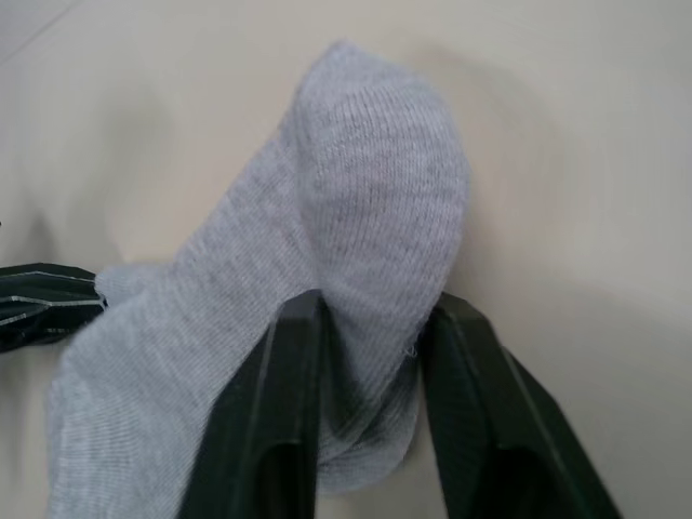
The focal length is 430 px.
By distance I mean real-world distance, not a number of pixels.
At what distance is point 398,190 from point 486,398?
0.039 meters

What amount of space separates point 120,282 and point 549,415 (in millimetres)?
126

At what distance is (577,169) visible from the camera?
0.088 meters

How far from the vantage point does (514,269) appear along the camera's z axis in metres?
0.089

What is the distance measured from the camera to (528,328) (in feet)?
0.283

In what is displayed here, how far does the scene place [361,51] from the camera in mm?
98

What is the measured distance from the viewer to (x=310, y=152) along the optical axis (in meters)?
0.084

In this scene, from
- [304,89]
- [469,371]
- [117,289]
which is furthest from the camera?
[117,289]

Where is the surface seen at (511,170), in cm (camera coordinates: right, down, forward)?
(3.7, -1.9, 9.3)

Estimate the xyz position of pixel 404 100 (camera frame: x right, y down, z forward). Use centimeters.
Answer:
(1.2, -3.1, 8.4)

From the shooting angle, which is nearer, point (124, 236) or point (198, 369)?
point (198, 369)

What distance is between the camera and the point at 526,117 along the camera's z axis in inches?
3.75

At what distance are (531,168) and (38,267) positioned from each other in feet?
0.596

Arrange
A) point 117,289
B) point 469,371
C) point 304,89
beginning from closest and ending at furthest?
1. point 469,371
2. point 304,89
3. point 117,289

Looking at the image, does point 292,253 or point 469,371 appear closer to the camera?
point 469,371

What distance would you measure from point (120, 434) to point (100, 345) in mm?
25

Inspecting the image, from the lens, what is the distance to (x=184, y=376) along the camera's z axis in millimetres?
110

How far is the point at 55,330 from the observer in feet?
0.519

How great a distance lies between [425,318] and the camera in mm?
76

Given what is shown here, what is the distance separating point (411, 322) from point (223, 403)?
0.111 ft

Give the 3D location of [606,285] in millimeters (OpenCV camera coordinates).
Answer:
(52, 6, 83)

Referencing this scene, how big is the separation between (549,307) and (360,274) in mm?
40
